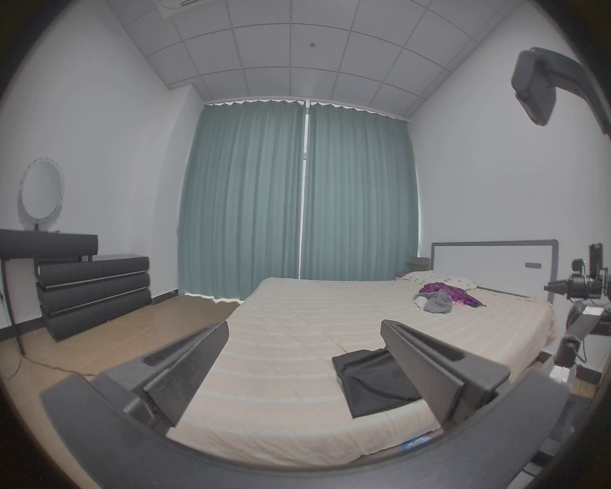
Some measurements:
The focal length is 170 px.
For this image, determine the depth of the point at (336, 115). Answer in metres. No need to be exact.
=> 2.01 metres
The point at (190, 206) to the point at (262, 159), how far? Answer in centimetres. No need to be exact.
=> 113 centimetres
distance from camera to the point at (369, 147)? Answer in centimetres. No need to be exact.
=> 202 centimetres
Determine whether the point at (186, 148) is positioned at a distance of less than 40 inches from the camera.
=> No
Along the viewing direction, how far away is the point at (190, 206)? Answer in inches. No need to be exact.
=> 74 inches
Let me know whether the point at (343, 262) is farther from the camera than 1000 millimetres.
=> Yes
